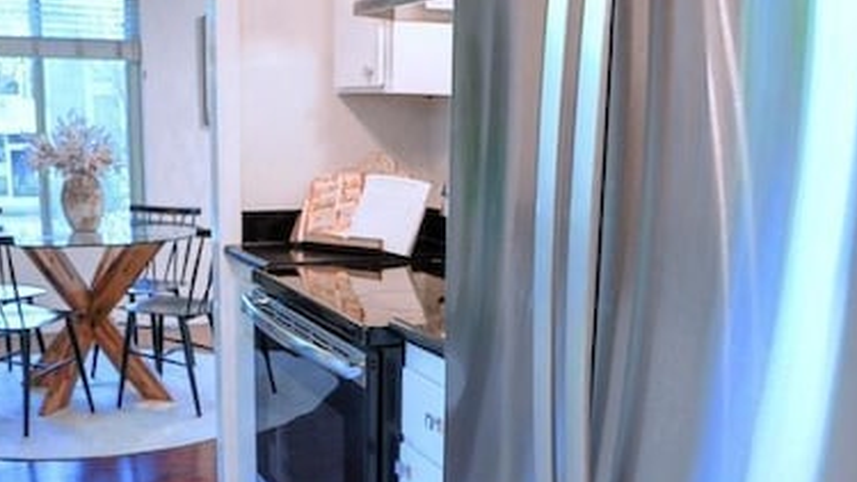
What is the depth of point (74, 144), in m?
4.496
